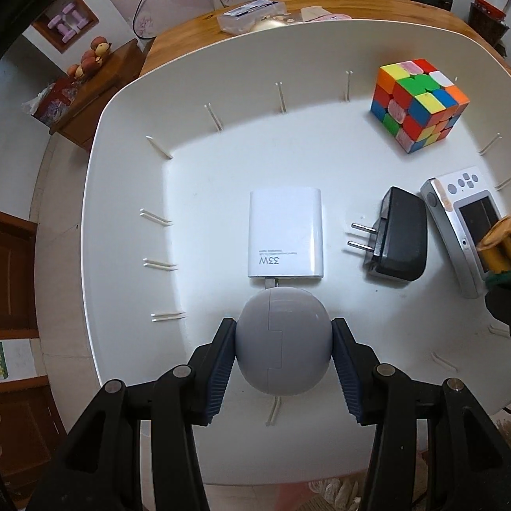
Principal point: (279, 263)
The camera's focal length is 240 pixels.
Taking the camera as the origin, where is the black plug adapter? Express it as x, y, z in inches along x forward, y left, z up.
[5.3, -2.8, 0.7]
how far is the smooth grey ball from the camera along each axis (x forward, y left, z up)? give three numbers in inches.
[4.0, 0.0, -1.3]
